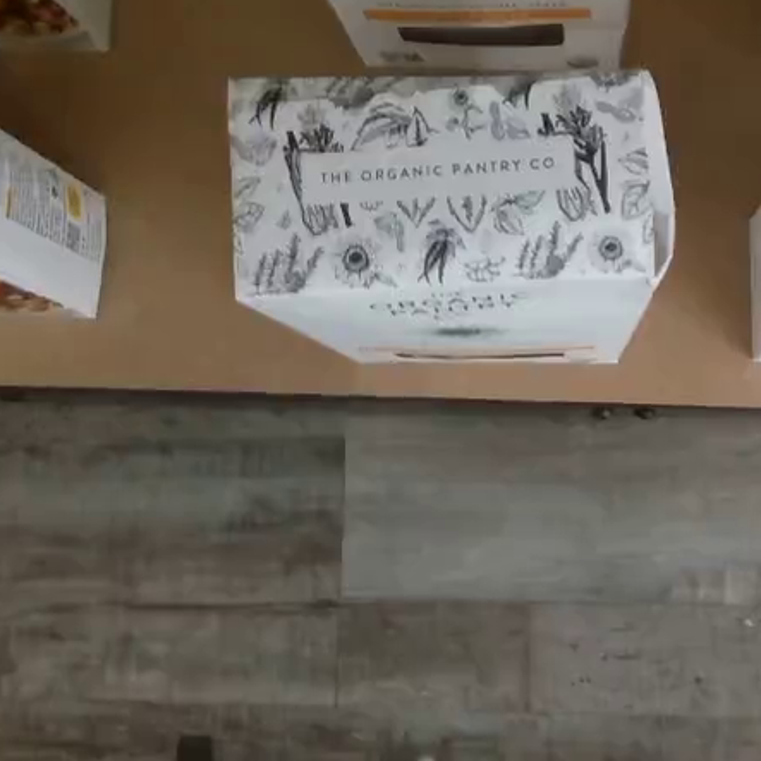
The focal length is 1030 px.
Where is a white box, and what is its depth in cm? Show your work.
Location: (483, 219)
Edge pixels: (234, 224), (672, 216)
Size in pixels = sqrt((672 - 234)^2 + (224 - 216)^2) = 438 px
Actual size ≈ 12.3 cm
Distance from the camera = focal length * actual size / size in pixels = 1030 * 12.3 / 438 = 28.9 cm
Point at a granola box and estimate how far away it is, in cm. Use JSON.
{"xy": [18, 224], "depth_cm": 40.2}
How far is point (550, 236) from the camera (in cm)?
28.4
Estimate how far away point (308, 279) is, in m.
0.290
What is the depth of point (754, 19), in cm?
48.1
